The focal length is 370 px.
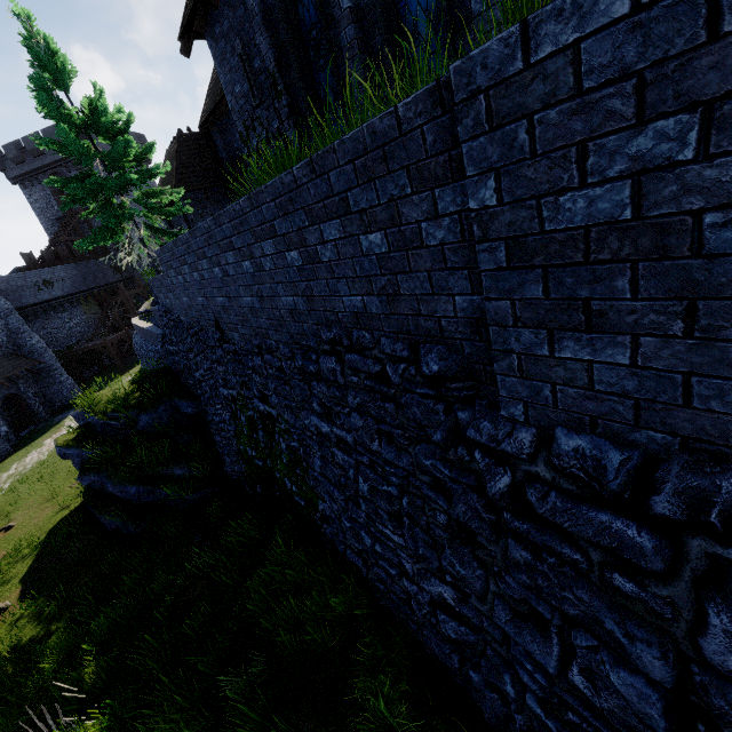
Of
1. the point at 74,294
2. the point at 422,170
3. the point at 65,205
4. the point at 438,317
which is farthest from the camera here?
the point at 74,294

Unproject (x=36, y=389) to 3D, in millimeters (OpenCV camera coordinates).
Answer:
(-24511, 1742, 27188)

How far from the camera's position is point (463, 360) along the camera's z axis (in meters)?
2.97

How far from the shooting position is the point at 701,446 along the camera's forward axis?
1.86 meters

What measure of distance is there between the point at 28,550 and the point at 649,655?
17.7 meters

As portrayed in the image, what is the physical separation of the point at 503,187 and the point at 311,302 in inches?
112

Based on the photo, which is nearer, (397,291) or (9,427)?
(397,291)

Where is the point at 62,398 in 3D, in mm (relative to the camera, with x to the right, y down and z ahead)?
(-23465, 2519, 28281)

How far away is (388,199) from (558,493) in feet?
8.08

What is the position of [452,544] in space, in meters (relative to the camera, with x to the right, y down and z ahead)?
(0.87, 1.81, 3.70)

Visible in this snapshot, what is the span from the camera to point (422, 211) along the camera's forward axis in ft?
8.66

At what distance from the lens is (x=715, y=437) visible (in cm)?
180

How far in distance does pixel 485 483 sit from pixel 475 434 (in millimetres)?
454

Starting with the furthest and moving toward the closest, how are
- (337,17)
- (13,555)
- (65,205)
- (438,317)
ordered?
(65,205) > (13,555) > (337,17) > (438,317)

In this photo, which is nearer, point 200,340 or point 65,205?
point 200,340

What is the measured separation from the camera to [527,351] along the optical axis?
2.38 m

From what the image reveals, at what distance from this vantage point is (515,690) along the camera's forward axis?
11.3 ft

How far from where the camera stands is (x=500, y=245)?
2197 millimetres

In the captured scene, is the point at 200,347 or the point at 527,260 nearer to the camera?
the point at 527,260

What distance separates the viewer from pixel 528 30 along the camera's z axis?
1642 millimetres

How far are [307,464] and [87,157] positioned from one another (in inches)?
563

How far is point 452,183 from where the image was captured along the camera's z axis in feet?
7.77

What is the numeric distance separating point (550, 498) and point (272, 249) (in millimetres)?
4034
